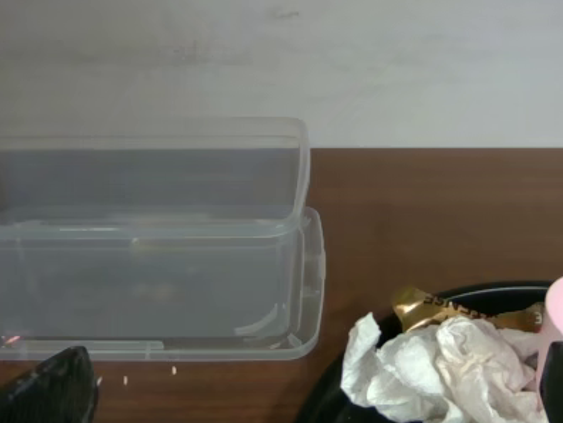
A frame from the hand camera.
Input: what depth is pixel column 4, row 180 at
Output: 47.2 cm
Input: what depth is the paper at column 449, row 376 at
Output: 24.7 cm
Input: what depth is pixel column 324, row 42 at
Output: 55.6 cm
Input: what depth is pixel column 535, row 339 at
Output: 26.1 cm
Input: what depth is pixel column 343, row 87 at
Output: 58.2 cm
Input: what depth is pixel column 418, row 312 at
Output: 28.8 cm
